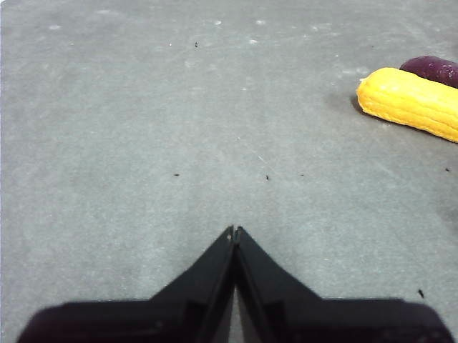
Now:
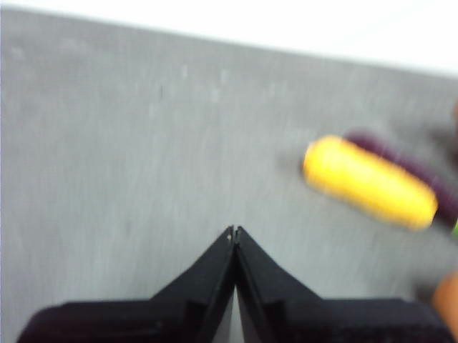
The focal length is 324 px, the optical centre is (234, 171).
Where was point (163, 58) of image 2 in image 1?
[195, 14]
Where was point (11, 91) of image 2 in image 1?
[53, 64]
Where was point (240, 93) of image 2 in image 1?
[279, 37]
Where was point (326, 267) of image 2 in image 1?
[391, 204]
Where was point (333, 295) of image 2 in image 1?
[401, 231]
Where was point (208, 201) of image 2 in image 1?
[254, 148]
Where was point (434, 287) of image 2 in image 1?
out of view
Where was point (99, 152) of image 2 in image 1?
[140, 110]
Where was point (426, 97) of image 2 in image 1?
out of view
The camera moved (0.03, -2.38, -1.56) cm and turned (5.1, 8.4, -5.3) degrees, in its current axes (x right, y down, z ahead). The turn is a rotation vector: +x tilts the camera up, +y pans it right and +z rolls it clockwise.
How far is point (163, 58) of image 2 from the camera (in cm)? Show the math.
Same point in image 1: (195, 14)
Lens distortion: small
Corrected for the turn = (195, 14) rotated by (-5.1, -8.4, 5.3) degrees = (162, 40)
Parallax in y = 40 - 58 = -18 px
Pixels from centre = 40 - 171 = -131 px
Depth = (focal length · move down - pixels from centre · move ahead) / parallax = (324 · (-2.38) - (-131) · (-1.56)) / (-18) = (-771.12 - 204.36) / (-18) = -975.48 / (-18) = 54.2 cm
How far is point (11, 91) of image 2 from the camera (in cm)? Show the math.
Same point in image 1: (53, 64)
Lens distortion: small
Corrected for the turn = (53, 64) rotated by (-5.1, -8.4, 5.3) degrees = (2, 67)
Parallax in y = 67 - 91 = -24 px
Pixels from centre = 67 - 171 = -104 px
Depth = (focal length · move down - pixels from centre · move ahead) / parallax = (324 · (-2.38) - (-104) · (-1.56)) / (-24) = (-771.12 - 162.24) / (-24) = -933.36 / (-24) = 38.9 cm
